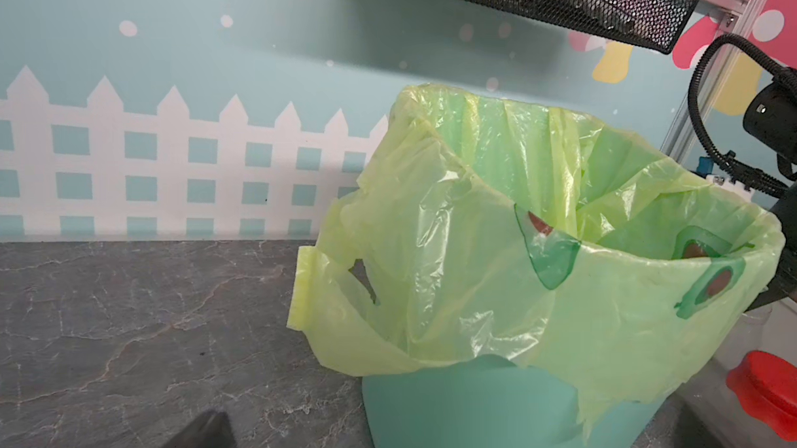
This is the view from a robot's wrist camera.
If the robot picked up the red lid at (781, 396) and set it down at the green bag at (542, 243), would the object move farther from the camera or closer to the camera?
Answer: Closer.
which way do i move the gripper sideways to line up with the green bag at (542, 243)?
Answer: Right.
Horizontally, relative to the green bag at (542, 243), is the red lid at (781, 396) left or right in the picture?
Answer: Right.
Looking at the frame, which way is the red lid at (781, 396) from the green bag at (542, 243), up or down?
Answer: Down.
